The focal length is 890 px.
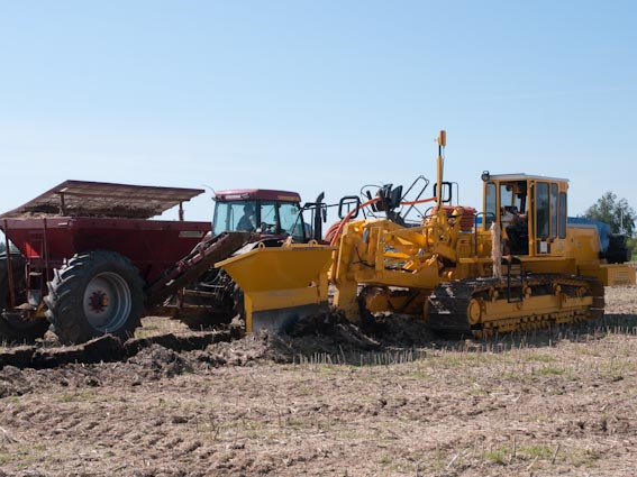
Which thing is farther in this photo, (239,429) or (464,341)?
(464,341)

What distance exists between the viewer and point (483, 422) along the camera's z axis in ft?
22.5

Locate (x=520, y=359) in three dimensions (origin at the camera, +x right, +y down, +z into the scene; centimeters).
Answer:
(234, 141, 1031)

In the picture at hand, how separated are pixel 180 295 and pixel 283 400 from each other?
16.2 ft

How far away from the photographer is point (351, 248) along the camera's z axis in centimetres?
1234

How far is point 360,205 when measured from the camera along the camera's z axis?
13.2 meters

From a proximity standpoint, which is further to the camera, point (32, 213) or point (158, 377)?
point (32, 213)

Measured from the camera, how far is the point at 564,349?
11322 mm

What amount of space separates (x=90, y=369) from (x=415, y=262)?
596cm

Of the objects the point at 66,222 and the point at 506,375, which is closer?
the point at 506,375

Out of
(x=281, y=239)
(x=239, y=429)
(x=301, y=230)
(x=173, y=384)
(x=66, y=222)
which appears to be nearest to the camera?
(x=239, y=429)

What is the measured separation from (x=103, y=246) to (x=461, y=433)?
6527 mm

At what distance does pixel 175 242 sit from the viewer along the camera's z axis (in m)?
12.5

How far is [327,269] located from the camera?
11906 millimetres

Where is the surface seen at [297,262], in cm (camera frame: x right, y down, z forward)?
(-27, 30, 1140)

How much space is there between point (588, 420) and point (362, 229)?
6.12 meters

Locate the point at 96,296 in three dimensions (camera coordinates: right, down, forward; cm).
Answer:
(-270, 71, 1084)

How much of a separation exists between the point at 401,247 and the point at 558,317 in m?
3.27

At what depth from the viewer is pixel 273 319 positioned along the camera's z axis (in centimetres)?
1112

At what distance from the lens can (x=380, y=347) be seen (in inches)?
444

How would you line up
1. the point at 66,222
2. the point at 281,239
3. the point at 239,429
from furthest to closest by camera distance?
the point at 281,239 > the point at 66,222 > the point at 239,429

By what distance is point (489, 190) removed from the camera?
14.5 meters

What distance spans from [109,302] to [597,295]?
8824 mm
